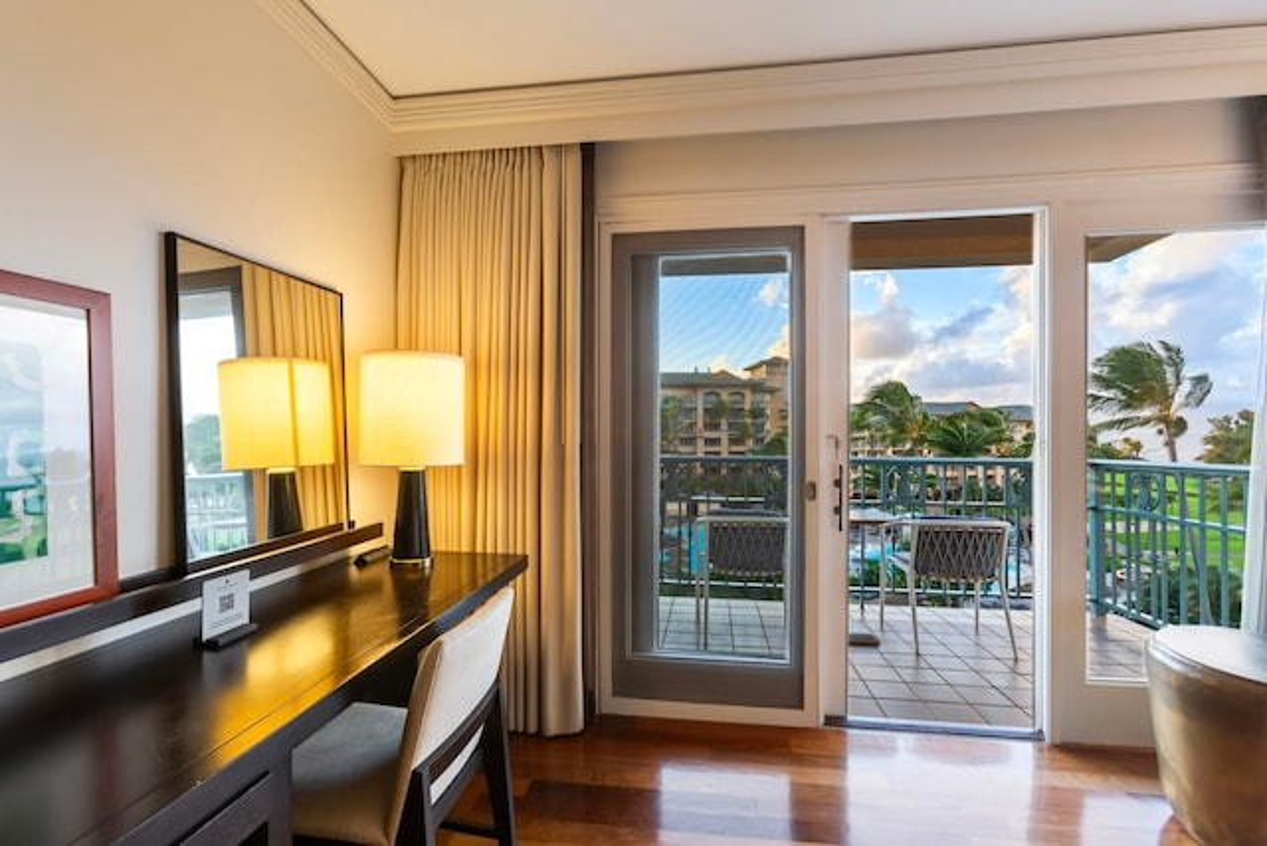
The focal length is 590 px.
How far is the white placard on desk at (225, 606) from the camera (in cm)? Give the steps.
Edges: (228, 574), (228, 640)
Actual size ≈ 15.3 cm
Apparent size = 640 − 574 = 66 px
Distance = focal length × actual size ÷ apparent size = 590 × 15.3 ÷ 66 = 136.8 cm
